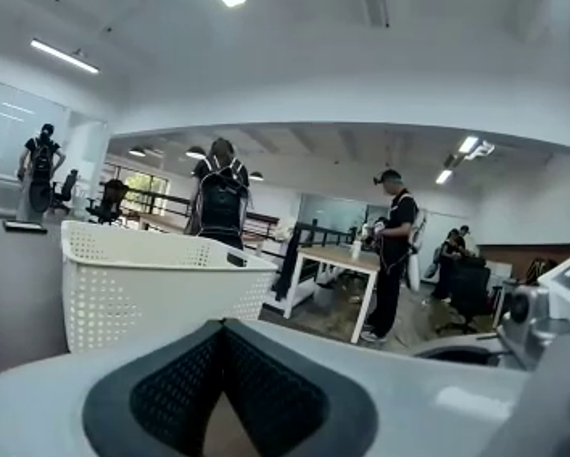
From the viewpoint of this photo, the basket near (x=145, y=285) is 0.27 m away.
The camera depth at the spot at (x=29, y=205) is 1.99 m.
From where the picture was taken, the spot at (x=232, y=29) is about 2.78 m away.
Between the basket near (x=145, y=285) and the spot at (x=24, y=229), the distance is 0.77 m.
